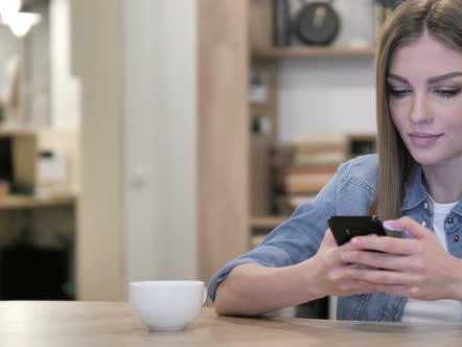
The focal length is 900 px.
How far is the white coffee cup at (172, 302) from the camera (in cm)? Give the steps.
Edge pixels: (128, 297), (206, 297)
Physical span ≈ 11.5 cm
Span in pixels = 206 − 128 = 78 px
Distance = focal length × physical span / span in pixels = 900 × 11.5 / 78 = 132.7 cm
